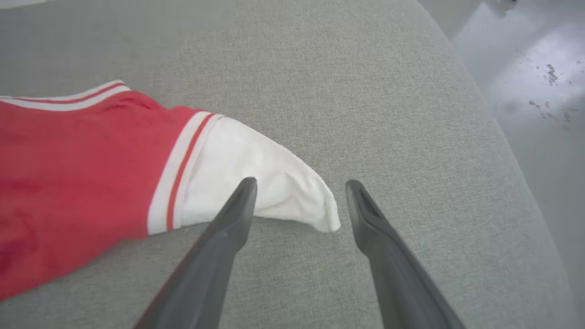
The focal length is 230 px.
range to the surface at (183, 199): 0.146 m.
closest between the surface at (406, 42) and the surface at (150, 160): The surface at (150, 160).
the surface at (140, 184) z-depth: 0.146 m.
